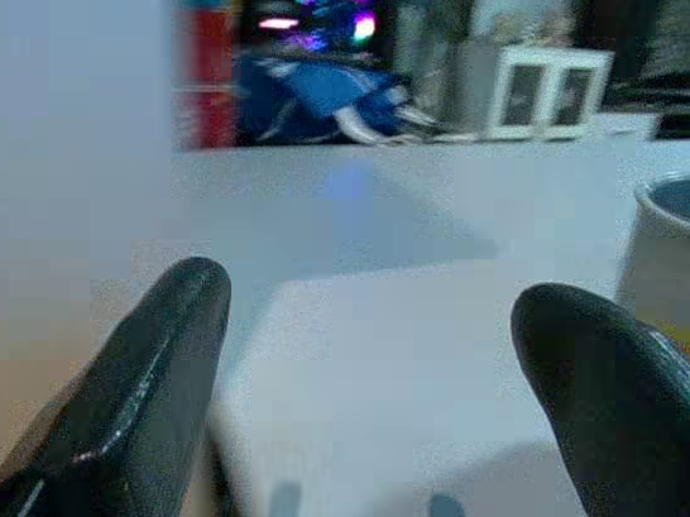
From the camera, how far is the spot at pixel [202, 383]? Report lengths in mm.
84 mm.
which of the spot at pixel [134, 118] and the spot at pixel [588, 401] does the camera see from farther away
The spot at pixel [134, 118].
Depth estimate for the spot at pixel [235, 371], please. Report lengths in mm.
328 mm.
